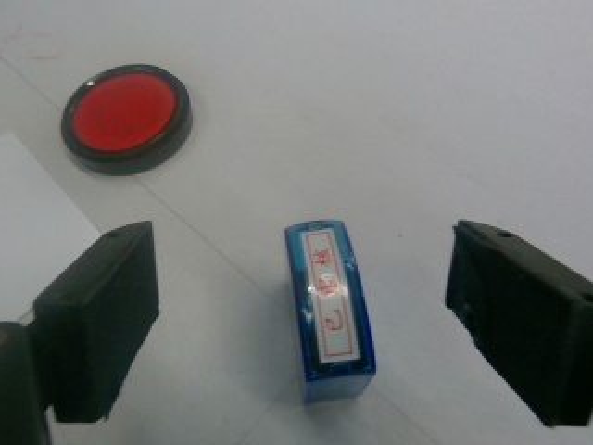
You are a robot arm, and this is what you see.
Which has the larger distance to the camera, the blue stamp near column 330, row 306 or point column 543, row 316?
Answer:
the blue stamp near column 330, row 306
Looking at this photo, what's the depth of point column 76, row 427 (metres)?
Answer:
about 0.15 metres
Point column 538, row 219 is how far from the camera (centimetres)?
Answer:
about 19 centimetres
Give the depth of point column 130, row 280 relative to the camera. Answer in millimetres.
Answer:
about 80 millimetres
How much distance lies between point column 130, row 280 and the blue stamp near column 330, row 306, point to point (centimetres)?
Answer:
about 6 centimetres
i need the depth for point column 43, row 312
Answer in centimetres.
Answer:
about 6 centimetres
